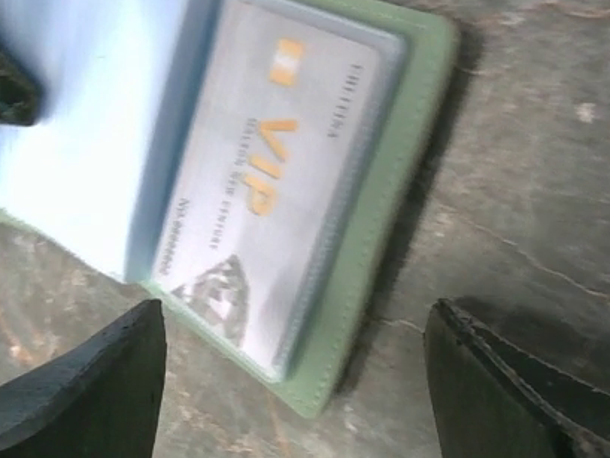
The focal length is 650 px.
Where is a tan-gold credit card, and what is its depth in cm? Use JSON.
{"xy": [303, 66], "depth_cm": 15.8}
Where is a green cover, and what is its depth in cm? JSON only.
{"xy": [430, 35], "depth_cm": 14.8}
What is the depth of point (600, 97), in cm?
12.8
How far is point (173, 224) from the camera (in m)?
0.189
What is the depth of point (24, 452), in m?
0.072
